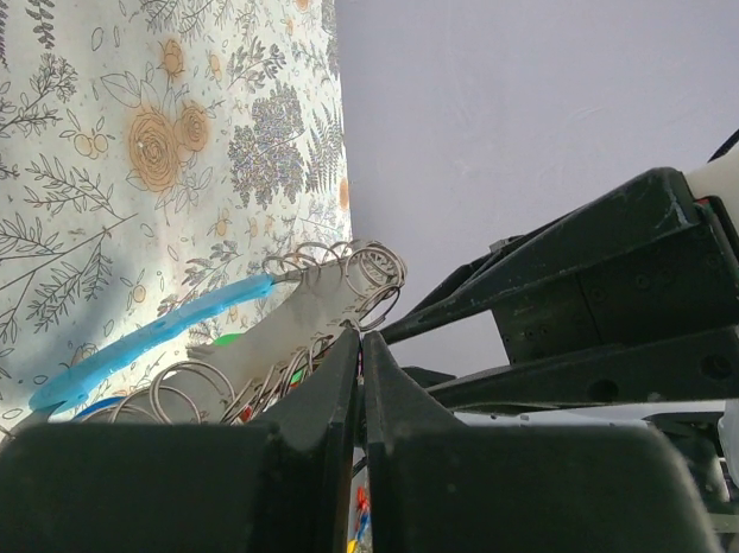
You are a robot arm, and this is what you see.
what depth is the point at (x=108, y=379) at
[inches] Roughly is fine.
Roughly 9 inches.
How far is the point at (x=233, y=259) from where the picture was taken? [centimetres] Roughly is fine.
I'd say 33 centimetres.
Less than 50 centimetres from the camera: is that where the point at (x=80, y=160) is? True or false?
True.
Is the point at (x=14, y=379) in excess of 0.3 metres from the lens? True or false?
False.
